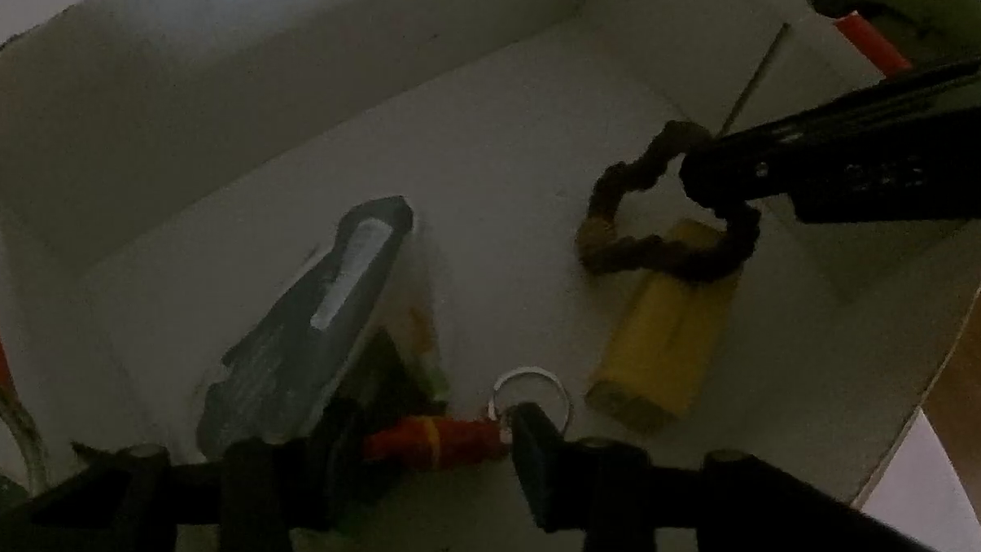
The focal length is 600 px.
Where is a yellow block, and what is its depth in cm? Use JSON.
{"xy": [650, 374], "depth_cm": 16.7}
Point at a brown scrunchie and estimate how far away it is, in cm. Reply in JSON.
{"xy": [605, 252], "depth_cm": 19.8}
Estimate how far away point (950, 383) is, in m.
0.947
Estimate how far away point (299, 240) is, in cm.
21.0
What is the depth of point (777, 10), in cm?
18.1
